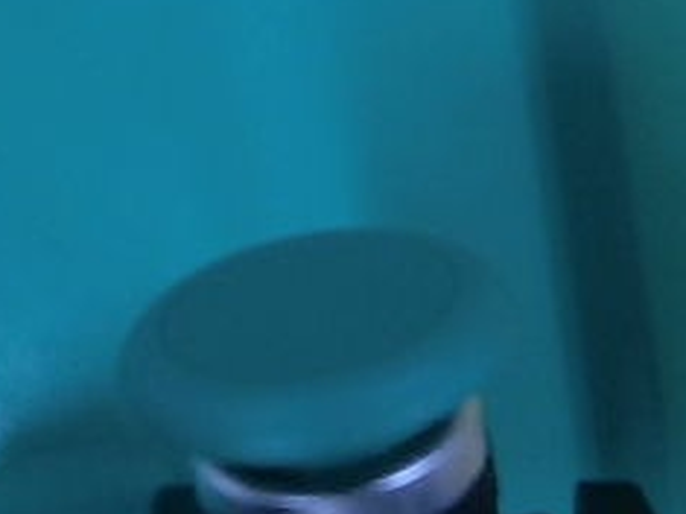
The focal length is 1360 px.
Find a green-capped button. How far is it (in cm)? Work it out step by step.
Pixel: (310, 351)
Edge pixels: (124, 350), (491, 350)
Span in pixels = 491 - 124 = 367 px
Real span ≈ 4.0 cm
Depth = focal length × real span / span in pixels = 1360 × 4.0 / 367 = 14.8 cm
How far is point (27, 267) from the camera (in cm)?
21.5
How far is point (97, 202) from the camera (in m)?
0.215
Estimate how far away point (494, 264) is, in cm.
21.0
